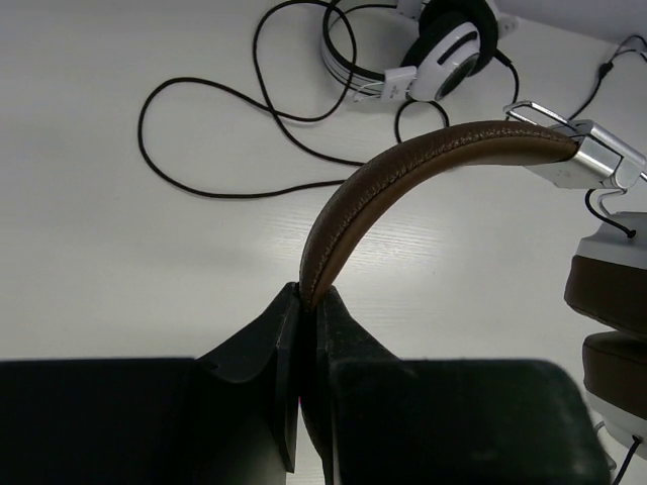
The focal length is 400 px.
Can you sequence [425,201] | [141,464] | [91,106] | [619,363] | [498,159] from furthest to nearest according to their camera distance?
1. [425,201]
2. [91,106]
3. [619,363]
4. [498,159]
5. [141,464]

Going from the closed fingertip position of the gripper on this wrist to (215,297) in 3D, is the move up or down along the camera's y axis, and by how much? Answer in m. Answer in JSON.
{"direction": "down", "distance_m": 0.032}

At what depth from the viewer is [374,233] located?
1.456ft

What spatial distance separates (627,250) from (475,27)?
0.373m

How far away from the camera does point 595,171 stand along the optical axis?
0.135 m

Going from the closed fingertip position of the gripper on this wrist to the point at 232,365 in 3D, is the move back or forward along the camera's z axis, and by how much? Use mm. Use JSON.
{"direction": "back", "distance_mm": 77}

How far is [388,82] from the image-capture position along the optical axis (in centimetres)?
42.1

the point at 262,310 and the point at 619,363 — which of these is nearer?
the point at 619,363

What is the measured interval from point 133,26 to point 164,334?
1.054 ft

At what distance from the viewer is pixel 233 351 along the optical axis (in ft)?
0.271

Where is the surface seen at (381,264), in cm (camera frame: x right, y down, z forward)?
(6.1, 1.8, 43.9)

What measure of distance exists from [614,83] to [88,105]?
0.717m

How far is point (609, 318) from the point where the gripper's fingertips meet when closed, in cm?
11.8

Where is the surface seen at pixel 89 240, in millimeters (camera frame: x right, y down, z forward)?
(-220, -7, 363)

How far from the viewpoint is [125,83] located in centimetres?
39.9

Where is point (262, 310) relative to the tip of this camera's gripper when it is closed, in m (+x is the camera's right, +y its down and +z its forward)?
(-0.058, 0.046, 0.245)

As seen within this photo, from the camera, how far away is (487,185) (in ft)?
1.636

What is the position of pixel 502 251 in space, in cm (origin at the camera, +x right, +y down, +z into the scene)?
(21.8, 0.3, 48.6)

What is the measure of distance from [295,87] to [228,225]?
179 millimetres

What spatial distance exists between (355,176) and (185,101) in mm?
353

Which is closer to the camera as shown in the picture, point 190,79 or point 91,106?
point 91,106

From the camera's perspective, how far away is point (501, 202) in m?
0.500

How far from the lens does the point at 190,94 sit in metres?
0.415

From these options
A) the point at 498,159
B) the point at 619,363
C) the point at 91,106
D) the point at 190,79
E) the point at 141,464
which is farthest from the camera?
the point at 190,79

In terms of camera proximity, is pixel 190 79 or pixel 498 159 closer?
pixel 498 159

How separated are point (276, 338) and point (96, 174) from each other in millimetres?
365

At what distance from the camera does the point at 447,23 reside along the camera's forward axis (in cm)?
40.8
